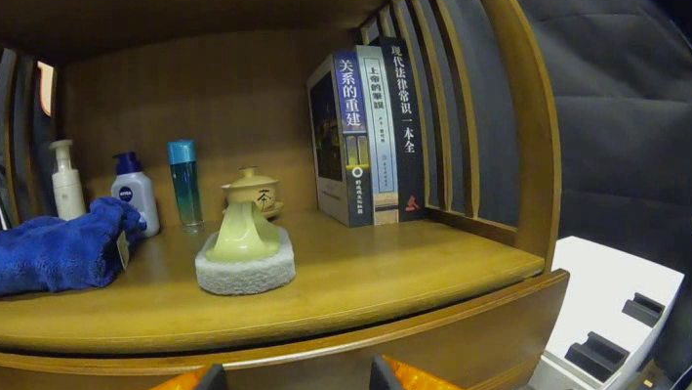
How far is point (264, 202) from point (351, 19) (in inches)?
15.43

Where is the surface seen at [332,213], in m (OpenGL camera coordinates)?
(-0.019, -0.030, -0.451)

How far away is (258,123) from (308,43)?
0.20 m

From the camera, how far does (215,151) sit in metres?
0.48

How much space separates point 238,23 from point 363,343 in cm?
54.5

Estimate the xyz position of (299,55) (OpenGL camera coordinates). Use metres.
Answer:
(-0.070, 0.285, -0.511)

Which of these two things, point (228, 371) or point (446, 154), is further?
point (446, 154)

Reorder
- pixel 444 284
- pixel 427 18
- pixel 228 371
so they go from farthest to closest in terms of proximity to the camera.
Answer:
pixel 427 18, pixel 444 284, pixel 228 371

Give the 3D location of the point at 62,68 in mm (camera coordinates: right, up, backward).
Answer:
(-476, 296, -356)

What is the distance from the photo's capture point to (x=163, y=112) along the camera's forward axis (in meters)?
0.45

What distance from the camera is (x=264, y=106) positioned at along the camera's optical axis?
502 mm

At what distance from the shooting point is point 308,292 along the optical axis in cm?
20.1

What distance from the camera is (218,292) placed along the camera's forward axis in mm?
197

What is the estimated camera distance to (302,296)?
7.66 inches

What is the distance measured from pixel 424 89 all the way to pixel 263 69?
276 millimetres

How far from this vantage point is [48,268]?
0.17 metres

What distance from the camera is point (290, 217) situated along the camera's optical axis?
47.3 cm

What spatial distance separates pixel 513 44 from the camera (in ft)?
0.71

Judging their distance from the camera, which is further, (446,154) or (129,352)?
(446,154)

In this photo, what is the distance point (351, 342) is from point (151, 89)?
52.2 cm

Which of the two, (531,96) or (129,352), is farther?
(531,96)

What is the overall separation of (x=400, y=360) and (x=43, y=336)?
225 mm

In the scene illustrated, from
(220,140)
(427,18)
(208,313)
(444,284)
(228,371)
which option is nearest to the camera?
(228,371)
